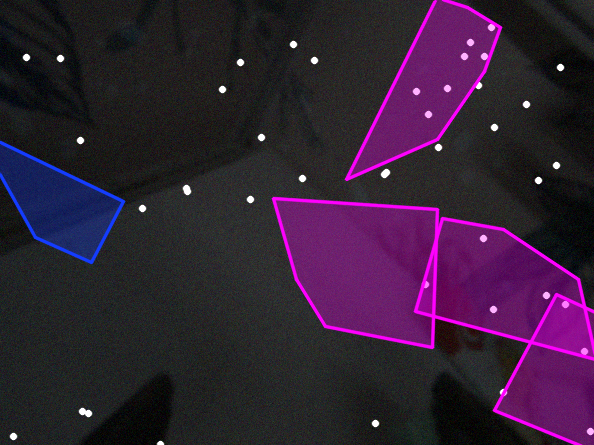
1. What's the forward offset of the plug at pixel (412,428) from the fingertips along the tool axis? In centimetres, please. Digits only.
6.2
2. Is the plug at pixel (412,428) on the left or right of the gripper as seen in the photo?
right
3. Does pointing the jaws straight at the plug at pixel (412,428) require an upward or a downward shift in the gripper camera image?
down
